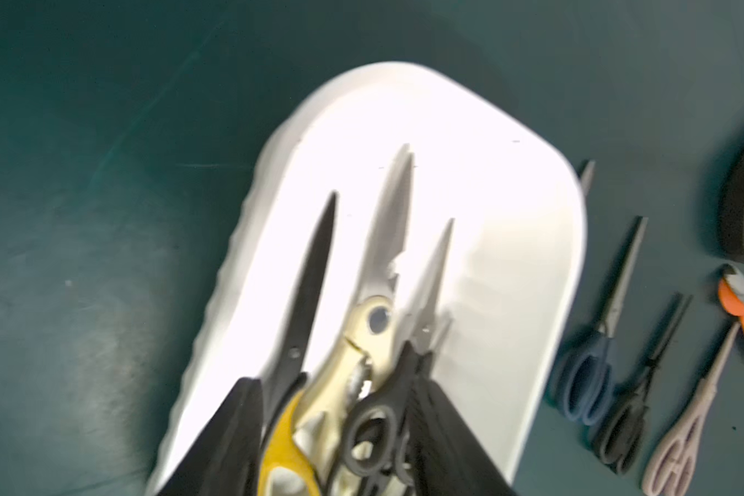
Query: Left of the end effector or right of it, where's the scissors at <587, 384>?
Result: right
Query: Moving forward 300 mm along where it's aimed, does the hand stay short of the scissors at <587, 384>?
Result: no
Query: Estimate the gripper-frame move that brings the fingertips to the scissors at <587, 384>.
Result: 197 mm right, then 170 mm down, then 134 mm forward
